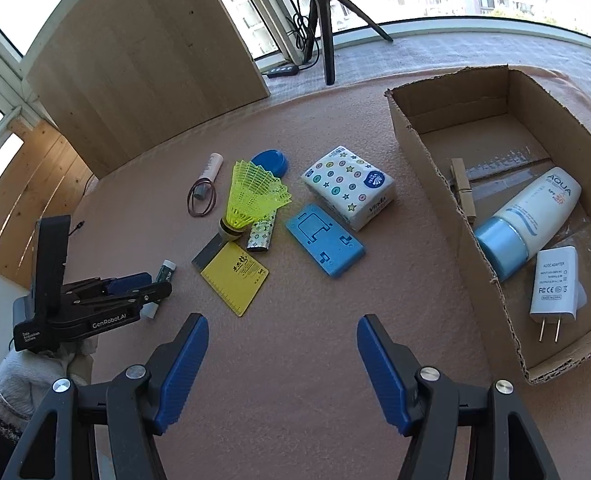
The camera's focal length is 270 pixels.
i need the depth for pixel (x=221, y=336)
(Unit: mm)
235mm
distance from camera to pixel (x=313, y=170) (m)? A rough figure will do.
0.26m
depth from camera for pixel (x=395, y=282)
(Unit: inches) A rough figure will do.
8in
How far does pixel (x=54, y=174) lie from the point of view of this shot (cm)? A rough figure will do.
55cm
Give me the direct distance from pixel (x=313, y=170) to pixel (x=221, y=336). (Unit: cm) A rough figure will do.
18cm
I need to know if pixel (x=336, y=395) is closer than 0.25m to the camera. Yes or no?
Yes
